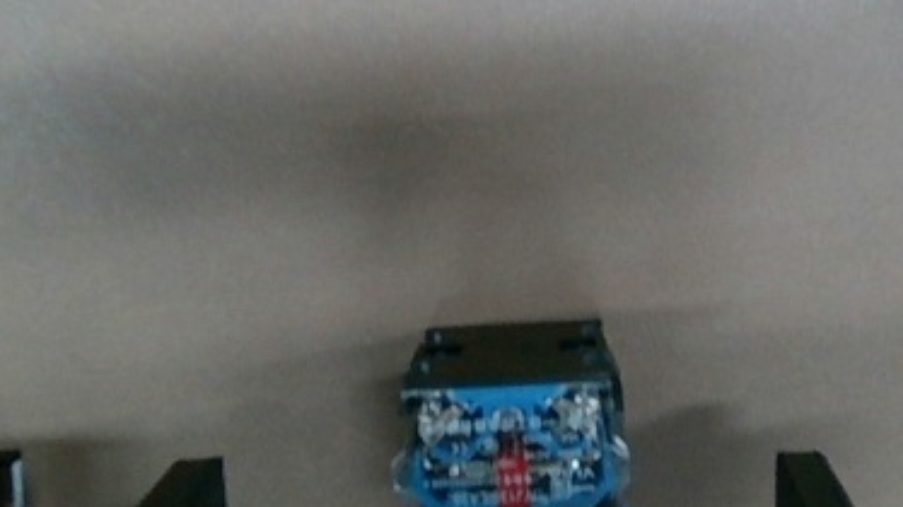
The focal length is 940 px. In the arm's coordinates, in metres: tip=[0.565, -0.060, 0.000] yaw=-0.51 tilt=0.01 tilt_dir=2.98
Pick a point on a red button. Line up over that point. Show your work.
Red button: at (513, 476)
Going straight down, the gripper lands at: (501, 471)
Gap right in the picture ≈ 0.003 m
Gap up in the picture ≈ 0.007 m
Picture right, in the arm's axes = (cos(yaw), sin(yaw)) = (cos(-0.51), sin(-0.51)) = (0.873, -0.488)
Picture up, in the arm's axes = (-sin(yaw), cos(yaw)) = (0.488, 0.873)
Move = gap right × picture right + gap up × picture up = 0.003 × (0.873, -0.488) + 0.007 × (0.488, 0.873) = (0.006, 0.005) m
Target = tip + move = (0.565, -0.060) + (0.006, 0.005) = (0.571, -0.055) m
Length of the move = √(0.006² + 0.005²) = 0.008 m
Lined up already (within 0.02 m)? 0.008 < 0.02, so yes
